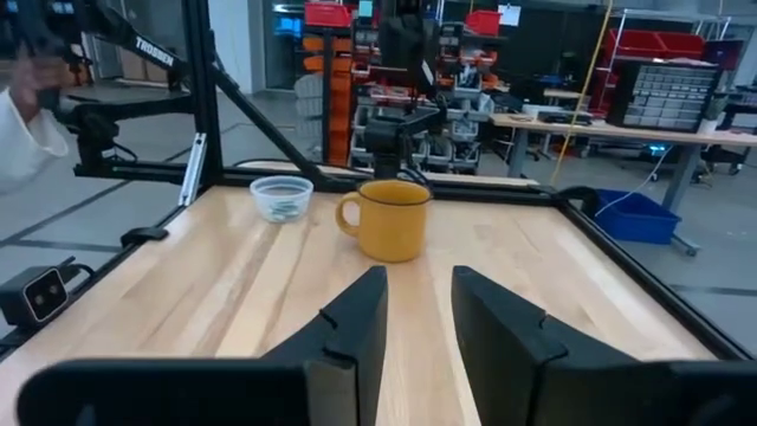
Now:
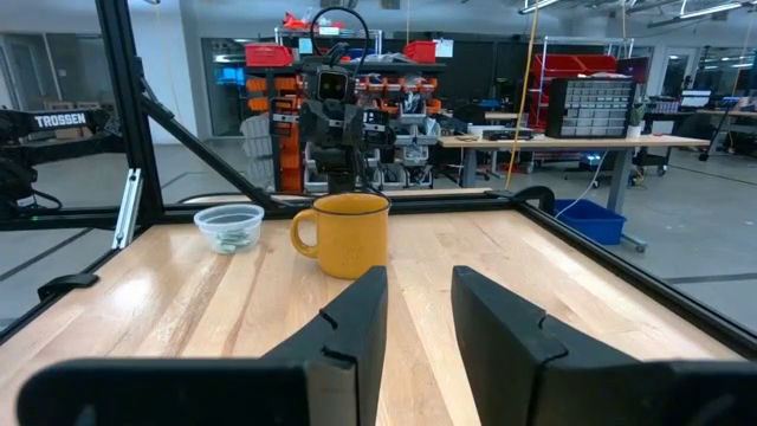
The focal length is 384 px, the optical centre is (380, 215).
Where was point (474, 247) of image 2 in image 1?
[509, 243]
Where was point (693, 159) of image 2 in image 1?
out of view
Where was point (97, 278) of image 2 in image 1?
[167, 233]
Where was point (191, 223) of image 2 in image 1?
[246, 188]
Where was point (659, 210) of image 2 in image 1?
[722, 213]
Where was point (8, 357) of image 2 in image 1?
[103, 295]
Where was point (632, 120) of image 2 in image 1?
[708, 113]
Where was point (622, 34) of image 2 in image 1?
[718, 11]
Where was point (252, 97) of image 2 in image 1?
[308, 55]
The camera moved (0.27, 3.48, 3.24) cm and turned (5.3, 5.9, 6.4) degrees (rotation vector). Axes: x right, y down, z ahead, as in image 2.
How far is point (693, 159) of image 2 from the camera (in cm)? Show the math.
Same point in image 1: out of view, so can't triangulate
Depth ≈ 537.8 cm
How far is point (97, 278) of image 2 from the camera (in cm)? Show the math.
Same point in image 1: (167, 233)
Lens distortion: small
Without the rotation = (167, 233) rotated by (-5.3, -5.9, -6.4) degrees = (115, 299)
Parallax in y = 299 − 278 = 21 px
Pixels from centre = 299 − 215 = 84 px
Depth = (focal length × move down − pixels from centre × move ahead) / parallax = (384 × 3.48 − 84 × 3.24) / 21 = (1336.32 − 272.16) / 21 = 1064.16 / 21 = 50.7 cm
